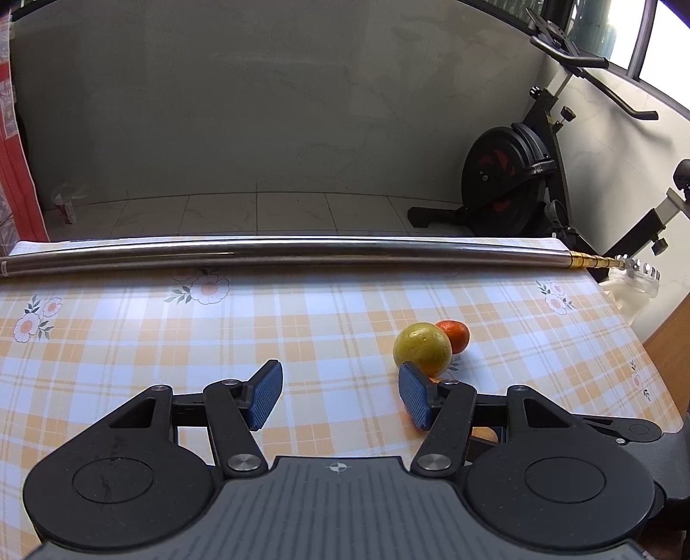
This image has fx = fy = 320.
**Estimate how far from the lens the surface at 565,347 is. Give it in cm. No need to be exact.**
~31 cm

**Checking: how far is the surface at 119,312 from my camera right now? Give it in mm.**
~251 mm

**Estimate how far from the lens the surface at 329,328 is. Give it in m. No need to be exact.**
~0.28 m

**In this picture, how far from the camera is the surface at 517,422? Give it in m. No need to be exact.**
~0.07 m

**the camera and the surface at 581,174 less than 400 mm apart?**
no

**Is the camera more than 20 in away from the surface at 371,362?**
no

